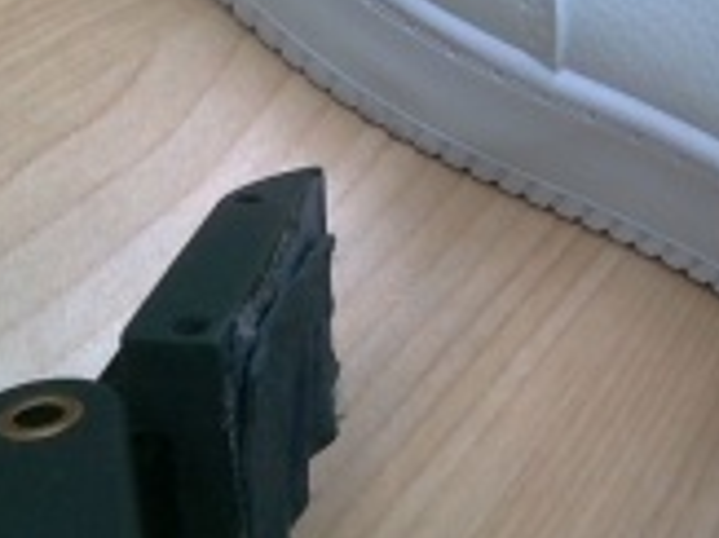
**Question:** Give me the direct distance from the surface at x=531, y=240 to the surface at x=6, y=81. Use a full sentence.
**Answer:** The surface at x=6, y=81 lies at a distance from the surface at x=531, y=240 of about 8.6 cm.

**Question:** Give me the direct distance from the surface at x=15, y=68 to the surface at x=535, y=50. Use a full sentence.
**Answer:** The surface at x=535, y=50 lies at a distance from the surface at x=15, y=68 of about 8.0 cm.

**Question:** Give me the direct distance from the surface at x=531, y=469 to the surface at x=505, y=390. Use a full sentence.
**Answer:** The surface at x=505, y=390 lies at a distance from the surface at x=531, y=469 of about 1.3 cm.

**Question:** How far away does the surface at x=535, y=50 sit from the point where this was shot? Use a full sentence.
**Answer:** The estimated depth of the surface at x=535, y=50 from the camera is 13.5 cm.

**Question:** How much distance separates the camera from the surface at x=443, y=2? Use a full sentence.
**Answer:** The camera's distance to the surface at x=443, y=2 comes out to 13.8 cm.

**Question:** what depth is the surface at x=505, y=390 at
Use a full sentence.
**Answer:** In this image, the depth of the surface at x=505, y=390 is roughly 14.8 cm.

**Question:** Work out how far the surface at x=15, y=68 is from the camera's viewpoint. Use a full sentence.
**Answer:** In this image, the depth of the surface at x=15, y=68 is roughly 15.3 cm.

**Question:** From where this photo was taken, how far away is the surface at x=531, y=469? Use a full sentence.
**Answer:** The estimated depth of the surface at x=531, y=469 from the camera is 14.4 cm.

